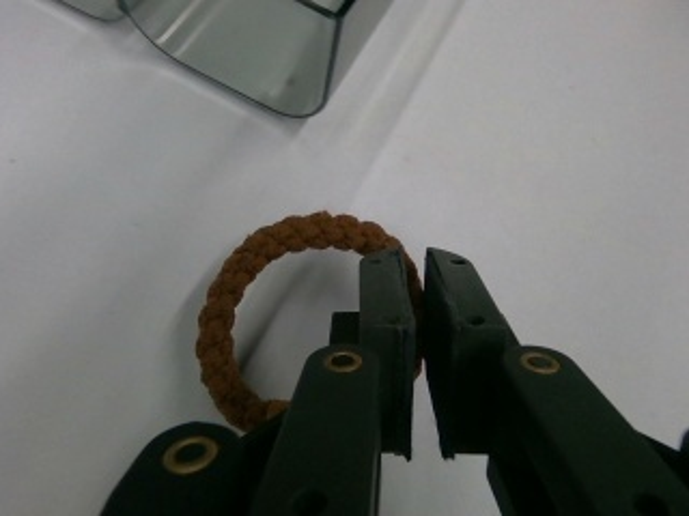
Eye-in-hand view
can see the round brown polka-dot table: 0.
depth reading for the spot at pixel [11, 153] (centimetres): 12.7
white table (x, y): [612, 162]
